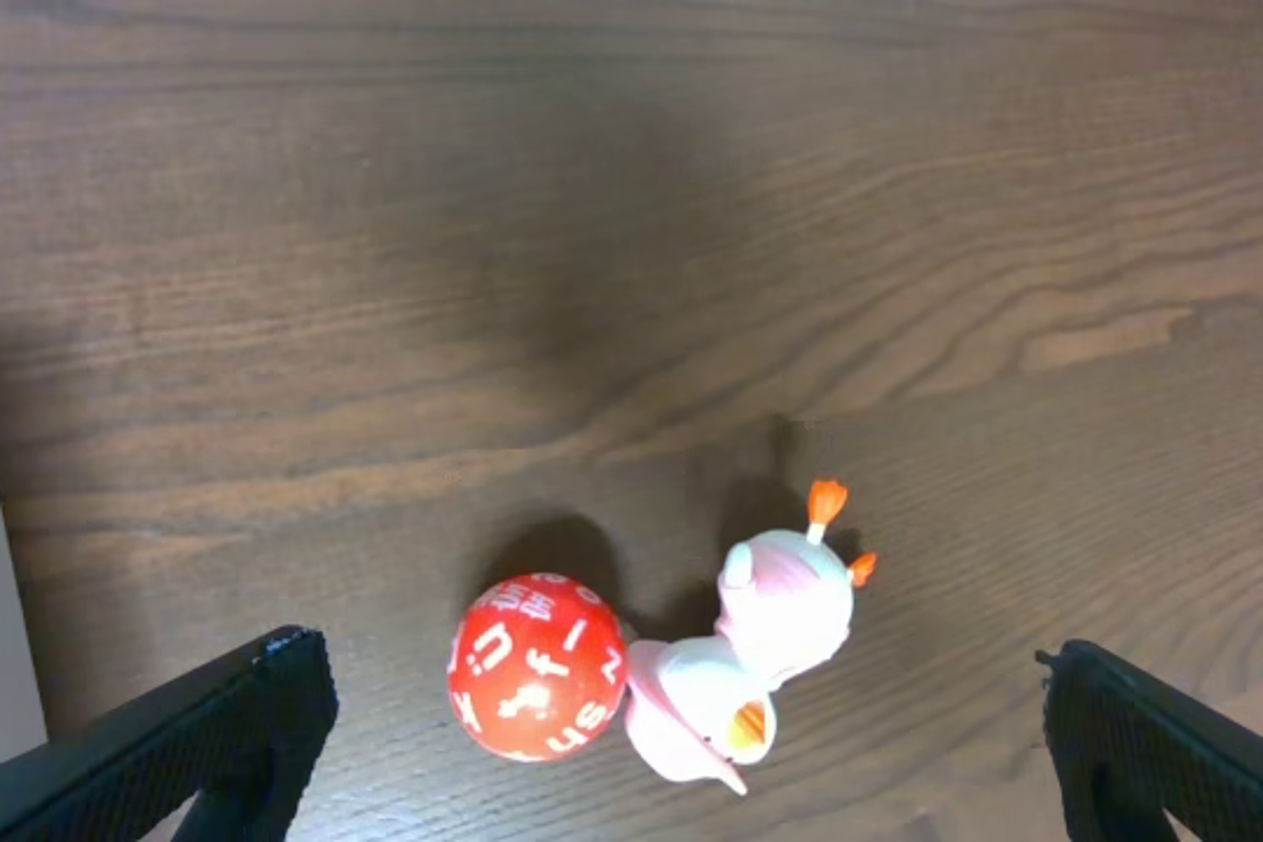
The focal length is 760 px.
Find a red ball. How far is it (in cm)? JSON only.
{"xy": [536, 670], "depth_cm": 24.6}
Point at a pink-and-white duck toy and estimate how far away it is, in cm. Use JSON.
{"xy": [702, 679], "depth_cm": 27.6}
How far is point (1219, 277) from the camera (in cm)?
43.4
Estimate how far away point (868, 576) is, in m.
0.347
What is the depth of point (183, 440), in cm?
29.6
